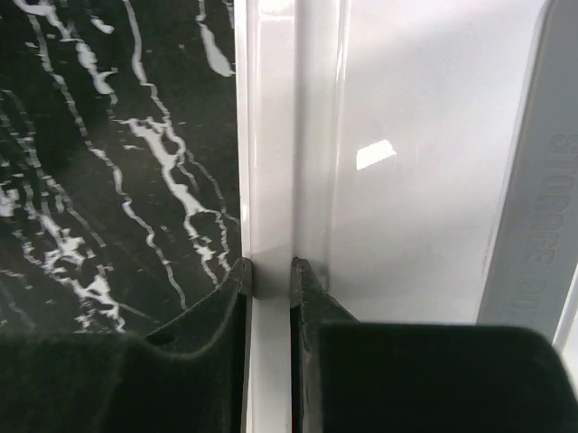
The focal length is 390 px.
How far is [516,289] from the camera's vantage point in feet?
0.491

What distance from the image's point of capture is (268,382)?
176 mm

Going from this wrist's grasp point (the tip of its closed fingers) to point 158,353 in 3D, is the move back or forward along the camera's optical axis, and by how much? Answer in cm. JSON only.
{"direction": "back", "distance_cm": 11.1}

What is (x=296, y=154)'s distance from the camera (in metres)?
0.140

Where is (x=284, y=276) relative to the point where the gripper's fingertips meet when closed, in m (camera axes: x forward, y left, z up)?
(0.005, -0.004, -0.004)

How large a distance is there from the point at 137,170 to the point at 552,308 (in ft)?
0.702

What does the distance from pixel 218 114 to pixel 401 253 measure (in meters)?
0.118

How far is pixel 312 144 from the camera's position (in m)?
0.138

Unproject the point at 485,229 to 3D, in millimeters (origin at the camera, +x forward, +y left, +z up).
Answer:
(142, -72, -5)

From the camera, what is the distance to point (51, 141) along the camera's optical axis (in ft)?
0.769

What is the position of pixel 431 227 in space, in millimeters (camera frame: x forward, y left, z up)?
(144, -53, -4)

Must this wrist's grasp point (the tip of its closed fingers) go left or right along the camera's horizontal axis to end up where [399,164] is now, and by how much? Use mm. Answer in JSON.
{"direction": "right", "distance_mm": 45}

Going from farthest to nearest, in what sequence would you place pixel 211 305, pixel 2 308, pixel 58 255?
1. pixel 2 308
2. pixel 58 255
3. pixel 211 305

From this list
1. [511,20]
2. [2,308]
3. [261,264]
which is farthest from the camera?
[2,308]

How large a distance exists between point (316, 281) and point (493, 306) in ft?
0.281

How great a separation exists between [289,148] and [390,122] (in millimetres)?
36

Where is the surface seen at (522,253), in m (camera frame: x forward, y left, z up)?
(0.144, -0.087, -0.014)

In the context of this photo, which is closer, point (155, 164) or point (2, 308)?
point (155, 164)

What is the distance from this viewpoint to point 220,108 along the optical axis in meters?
0.202

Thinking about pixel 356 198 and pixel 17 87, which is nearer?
pixel 356 198

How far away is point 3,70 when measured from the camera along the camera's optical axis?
0.744 feet

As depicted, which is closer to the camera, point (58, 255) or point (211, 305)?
point (211, 305)

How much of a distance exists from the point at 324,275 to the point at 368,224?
0.028 meters

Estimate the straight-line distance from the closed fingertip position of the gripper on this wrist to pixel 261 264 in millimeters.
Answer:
7

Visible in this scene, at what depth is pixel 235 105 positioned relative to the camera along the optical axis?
20.0 centimetres

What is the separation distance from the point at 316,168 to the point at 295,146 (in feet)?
0.035

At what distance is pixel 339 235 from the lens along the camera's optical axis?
14.9cm
